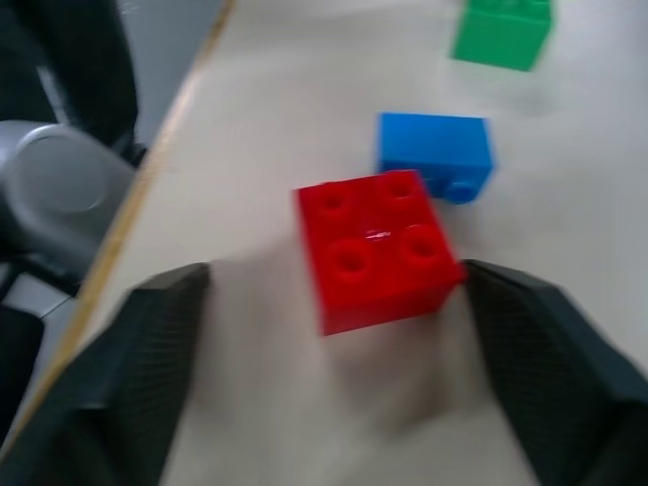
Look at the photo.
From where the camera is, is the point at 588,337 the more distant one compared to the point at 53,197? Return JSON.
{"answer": false}

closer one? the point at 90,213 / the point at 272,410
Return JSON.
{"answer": "point at 272,410"}

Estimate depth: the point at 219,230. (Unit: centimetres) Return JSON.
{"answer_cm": 11.0}

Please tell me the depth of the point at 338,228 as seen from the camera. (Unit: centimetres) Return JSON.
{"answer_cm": 9.0}

